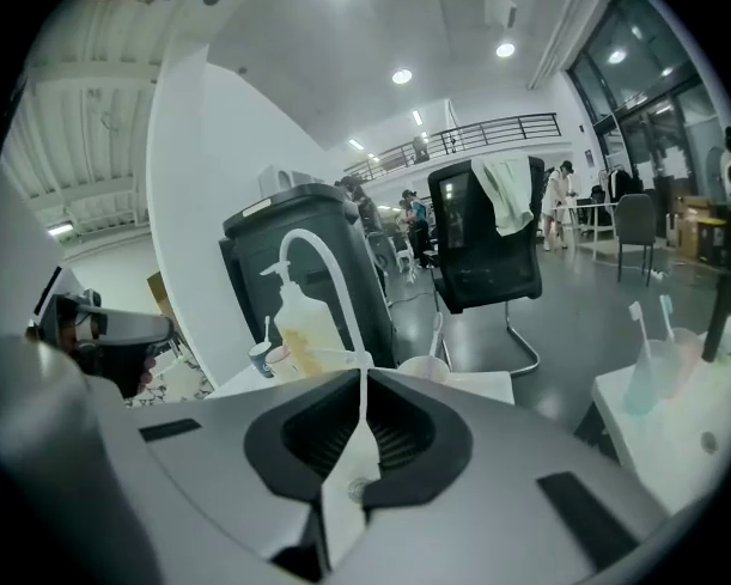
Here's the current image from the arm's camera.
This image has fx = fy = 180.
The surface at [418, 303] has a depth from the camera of 2.1 metres.
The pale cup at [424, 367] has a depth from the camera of 0.3 metres.
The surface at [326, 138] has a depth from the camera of 4.4 metres.
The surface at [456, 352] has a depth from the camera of 1.1 metres.
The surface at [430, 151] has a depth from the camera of 4.4 metres.
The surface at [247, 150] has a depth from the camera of 1.5 metres.
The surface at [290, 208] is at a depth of 0.6 metres.
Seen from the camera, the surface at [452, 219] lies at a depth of 0.6 metres.
